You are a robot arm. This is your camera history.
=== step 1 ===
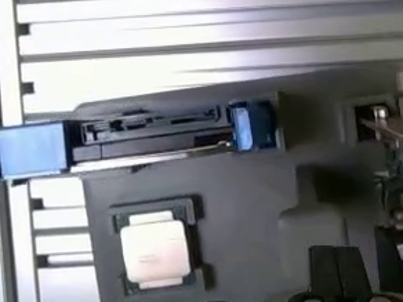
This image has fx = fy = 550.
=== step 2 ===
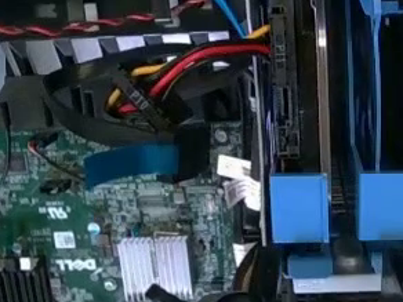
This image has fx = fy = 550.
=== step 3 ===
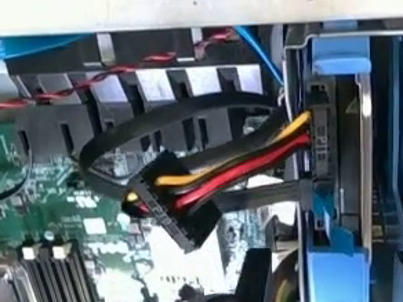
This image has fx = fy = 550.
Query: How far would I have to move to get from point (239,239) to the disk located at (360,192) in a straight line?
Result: around 19.5 centimetres
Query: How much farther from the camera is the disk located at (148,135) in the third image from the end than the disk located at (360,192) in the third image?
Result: 4.5 centimetres
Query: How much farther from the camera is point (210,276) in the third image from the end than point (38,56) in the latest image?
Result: 14.2 centimetres
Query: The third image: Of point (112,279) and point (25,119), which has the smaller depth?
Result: point (25,119)
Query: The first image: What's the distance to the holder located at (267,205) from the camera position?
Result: around 36.3 centimetres
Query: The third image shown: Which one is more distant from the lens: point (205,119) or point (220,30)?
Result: point (205,119)
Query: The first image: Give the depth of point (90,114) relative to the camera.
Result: around 37.3 centimetres
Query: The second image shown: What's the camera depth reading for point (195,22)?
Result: around 23.9 centimetres
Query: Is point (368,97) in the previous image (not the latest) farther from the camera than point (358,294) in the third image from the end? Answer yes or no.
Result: yes
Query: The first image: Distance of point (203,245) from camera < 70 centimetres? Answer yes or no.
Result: yes
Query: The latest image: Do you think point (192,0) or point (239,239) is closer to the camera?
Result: point (192,0)
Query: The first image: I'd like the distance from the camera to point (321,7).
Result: around 35.2 centimetres
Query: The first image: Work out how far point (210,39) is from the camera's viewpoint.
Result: around 36.6 centimetres
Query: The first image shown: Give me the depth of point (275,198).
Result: around 36.2 centimetres
